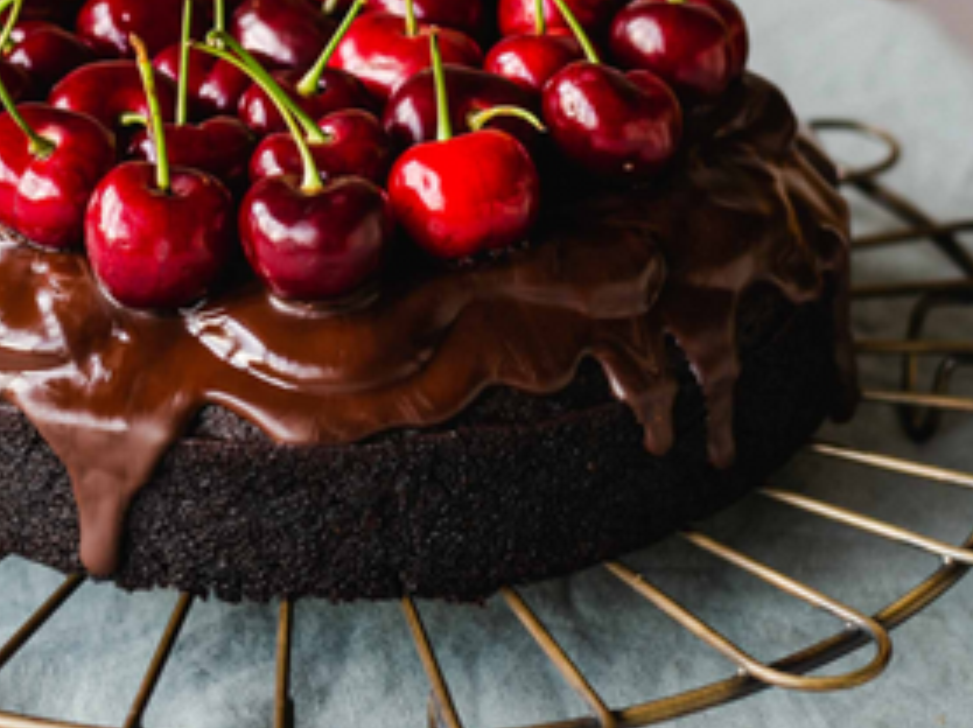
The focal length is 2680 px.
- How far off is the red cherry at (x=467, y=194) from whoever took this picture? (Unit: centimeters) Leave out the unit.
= 44.2
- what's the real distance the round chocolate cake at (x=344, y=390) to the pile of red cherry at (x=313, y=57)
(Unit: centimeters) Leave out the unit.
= 8.1
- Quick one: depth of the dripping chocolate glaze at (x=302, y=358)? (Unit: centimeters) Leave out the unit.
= 43.7
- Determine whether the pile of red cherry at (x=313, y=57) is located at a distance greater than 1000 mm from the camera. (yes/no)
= No
